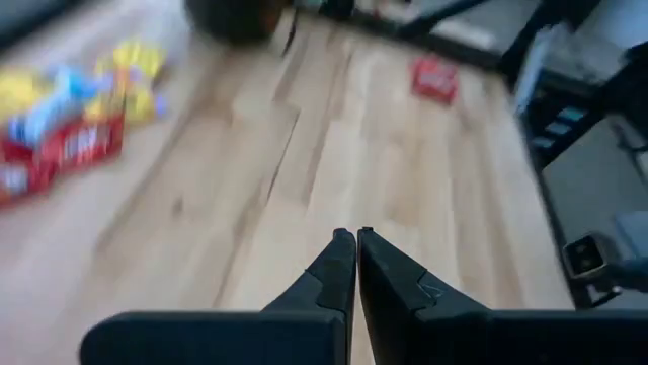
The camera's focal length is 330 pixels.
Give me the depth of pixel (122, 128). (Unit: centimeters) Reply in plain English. Pixel (122, 128) has a depth from the camera of 36.6 cm.
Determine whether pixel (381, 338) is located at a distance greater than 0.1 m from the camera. no
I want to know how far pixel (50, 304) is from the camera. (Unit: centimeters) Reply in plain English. The camera sees pixel (50, 304) at a depth of 25.4 cm.
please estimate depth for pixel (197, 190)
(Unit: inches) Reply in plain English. Pixel (197, 190) sits 13.6 in from the camera.
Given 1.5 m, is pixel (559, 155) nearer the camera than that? yes
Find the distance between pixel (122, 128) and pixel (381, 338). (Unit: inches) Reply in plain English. A string stretched from pixel (122, 128) to pixel (381, 338) would measure 15.4 in.
